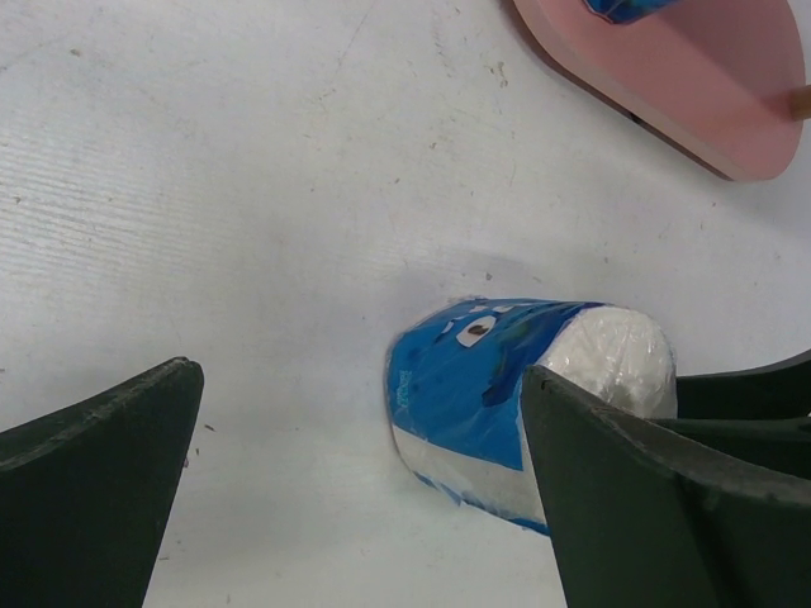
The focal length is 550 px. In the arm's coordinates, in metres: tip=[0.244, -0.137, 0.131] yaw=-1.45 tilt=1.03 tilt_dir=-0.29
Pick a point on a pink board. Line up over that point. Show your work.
Pink board: at (698, 66)
Going straight down, the gripper lands at: (219, 350)
Error right in the picture: about 0.348 m
Error up in the picture: about 0.210 m
Picture right, in the arm's axes = (cos(yaw), sin(yaw)) = (cos(-1.45), sin(-1.45)) = (0.121, -0.993)
Picture up, in the arm's axes = (-sin(yaw), cos(yaw)) = (0.993, 0.121)
Move = error right * picture right + error up * picture up = 0.348 * (0.121, -0.993) + 0.210 * (0.993, 0.121) = (0.251, -0.320) m
Target = tip + move = (0.244, -0.137) + (0.251, -0.320) = (0.495, -0.457) m
Length of the move = sqrt(0.251^2 + (-0.320)^2) = 0.407 m
Lined up to begin with (within 0.02 m)? 0.407 >= 0.02, so no
